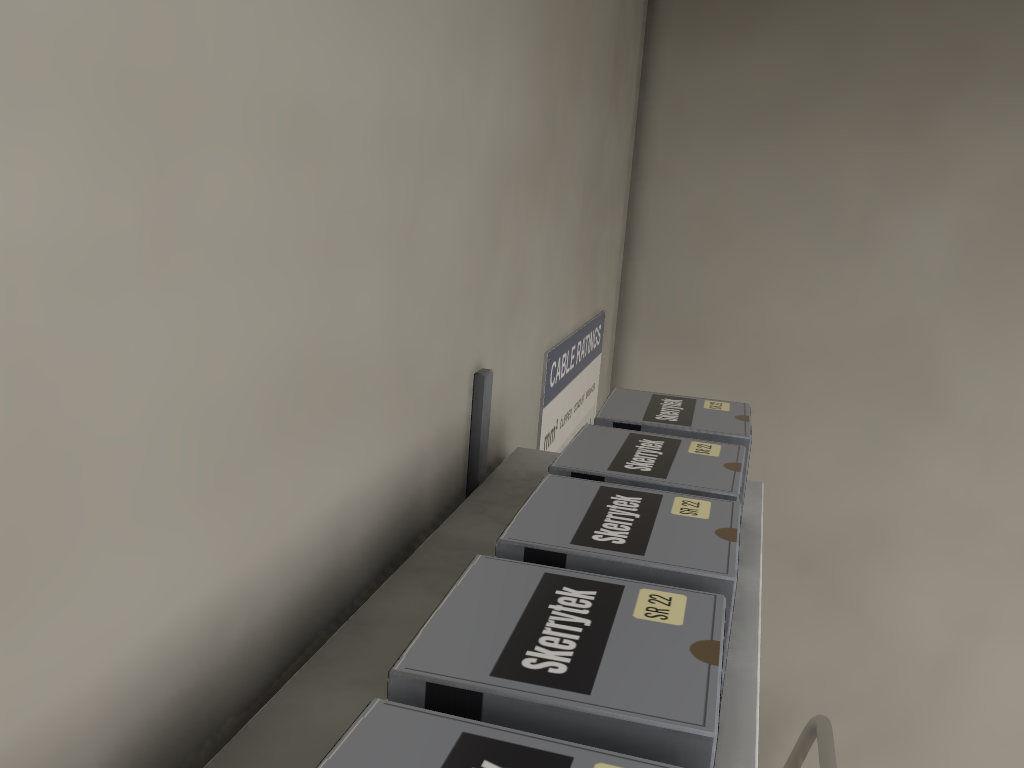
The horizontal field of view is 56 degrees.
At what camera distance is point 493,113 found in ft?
2.657

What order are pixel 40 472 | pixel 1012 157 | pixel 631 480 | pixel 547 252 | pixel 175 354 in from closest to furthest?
pixel 40 472, pixel 175 354, pixel 631 480, pixel 547 252, pixel 1012 157

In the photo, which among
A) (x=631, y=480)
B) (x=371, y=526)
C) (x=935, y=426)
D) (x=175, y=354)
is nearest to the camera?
(x=175, y=354)

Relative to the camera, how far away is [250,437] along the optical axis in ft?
1.559

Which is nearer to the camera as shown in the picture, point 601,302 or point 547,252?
point 547,252

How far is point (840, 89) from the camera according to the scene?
1540 mm

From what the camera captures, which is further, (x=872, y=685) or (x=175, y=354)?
(x=872, y=685)

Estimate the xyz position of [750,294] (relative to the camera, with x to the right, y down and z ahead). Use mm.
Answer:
(402, -151, 1635)

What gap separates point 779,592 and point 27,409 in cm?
157.6

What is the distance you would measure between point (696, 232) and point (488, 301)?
0.858 metres

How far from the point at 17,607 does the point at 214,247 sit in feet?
0.552

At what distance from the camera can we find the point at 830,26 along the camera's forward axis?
152.6 centimetres

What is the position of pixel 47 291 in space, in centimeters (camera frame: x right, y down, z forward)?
(-15.6, -3.1, 32.7)

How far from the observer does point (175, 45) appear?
0.378 metres

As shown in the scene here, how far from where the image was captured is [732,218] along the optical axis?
1619 millimetres

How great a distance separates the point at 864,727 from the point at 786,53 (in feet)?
3.836

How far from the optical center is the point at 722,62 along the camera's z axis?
62.06 inches

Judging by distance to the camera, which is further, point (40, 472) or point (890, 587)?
point (890, 587)

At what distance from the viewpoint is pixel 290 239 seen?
49.0 centimetres

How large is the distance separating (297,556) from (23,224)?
0.278 m

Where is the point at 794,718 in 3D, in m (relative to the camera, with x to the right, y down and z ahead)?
(0.512, 0.606, 1.758)

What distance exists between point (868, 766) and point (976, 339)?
78.6 centimetres

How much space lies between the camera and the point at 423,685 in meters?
0.341
